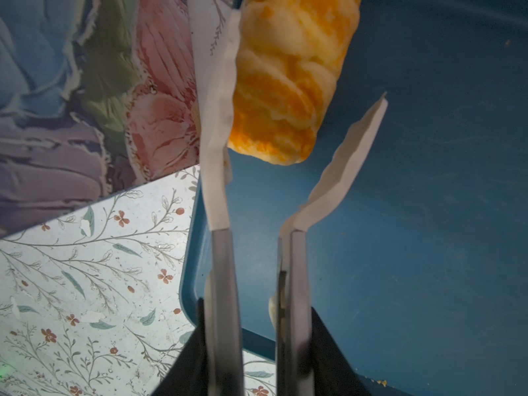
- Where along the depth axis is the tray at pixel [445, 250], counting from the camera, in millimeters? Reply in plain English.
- The tray at pixel [445, 250] has a depth from the camera of 154 mm.
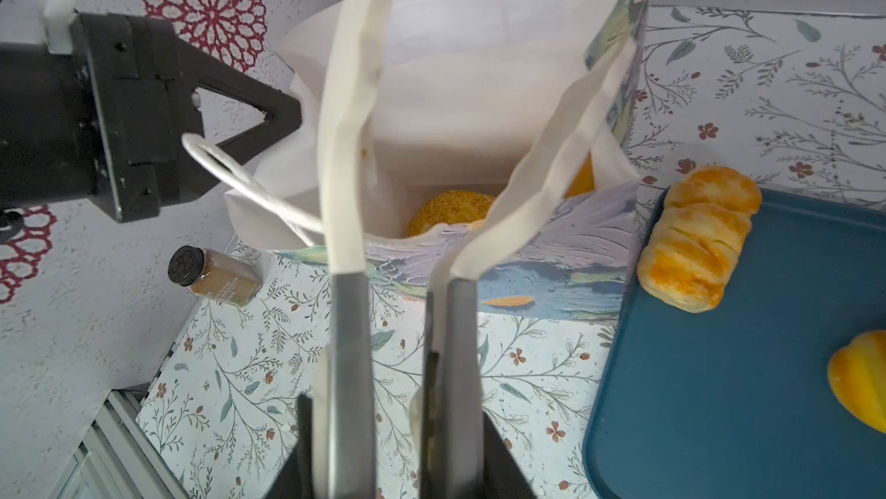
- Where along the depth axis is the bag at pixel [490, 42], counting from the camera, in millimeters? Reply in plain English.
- The bag at pixel [490, 42] has a depth from the camera of 233 mm.
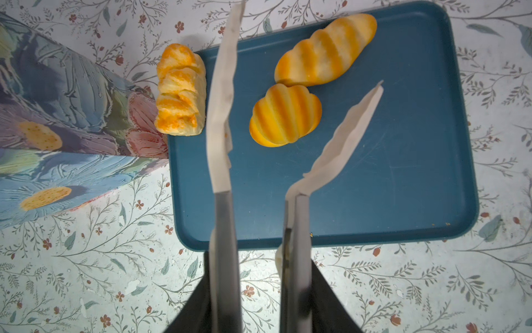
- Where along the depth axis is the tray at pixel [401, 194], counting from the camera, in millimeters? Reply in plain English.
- The tray at pixel [401, 194] has a depth from the camera of 230 mm.
